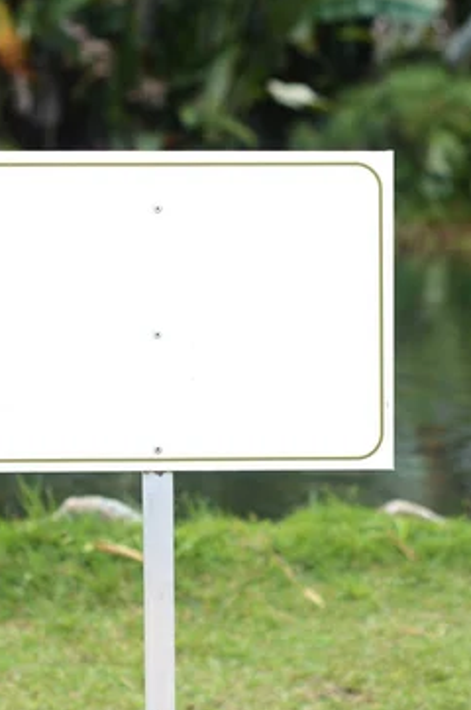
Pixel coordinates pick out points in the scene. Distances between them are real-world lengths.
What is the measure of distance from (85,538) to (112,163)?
2866 mm

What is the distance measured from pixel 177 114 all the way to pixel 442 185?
3817 millimetres

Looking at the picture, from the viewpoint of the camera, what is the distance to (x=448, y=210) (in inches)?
987

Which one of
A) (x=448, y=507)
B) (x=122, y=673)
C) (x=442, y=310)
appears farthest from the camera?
(x=442, y=310)

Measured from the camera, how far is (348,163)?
260 cm

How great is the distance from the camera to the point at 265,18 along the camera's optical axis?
25.2 metres

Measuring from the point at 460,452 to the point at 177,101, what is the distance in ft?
59.4

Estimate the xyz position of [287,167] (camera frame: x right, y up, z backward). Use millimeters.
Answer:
(71, 256, -2588)

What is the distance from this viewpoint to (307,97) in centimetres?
2644

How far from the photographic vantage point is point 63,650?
4650 millimetres

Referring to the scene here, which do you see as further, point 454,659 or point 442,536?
point 442,536

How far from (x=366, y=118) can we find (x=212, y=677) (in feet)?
69.9

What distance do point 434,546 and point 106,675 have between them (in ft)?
4.67

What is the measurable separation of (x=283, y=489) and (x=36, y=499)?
73.2 inches

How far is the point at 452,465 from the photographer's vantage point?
7914 millimetres

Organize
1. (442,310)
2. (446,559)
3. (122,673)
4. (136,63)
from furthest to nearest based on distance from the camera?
(136,63)
(442,310)
(446,559)
(122,673)

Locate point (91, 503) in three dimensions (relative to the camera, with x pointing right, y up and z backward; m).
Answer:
(-0.44, -0.45, -5.76)

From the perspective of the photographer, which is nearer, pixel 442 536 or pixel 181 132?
pixel 442 536

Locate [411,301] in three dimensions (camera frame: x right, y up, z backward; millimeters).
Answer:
(1498, 461, -16205)

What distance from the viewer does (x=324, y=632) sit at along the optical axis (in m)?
4.82

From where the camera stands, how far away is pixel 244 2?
83.5 ft

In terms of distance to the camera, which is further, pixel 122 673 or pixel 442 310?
pixel 442 310

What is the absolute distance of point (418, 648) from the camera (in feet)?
15.2
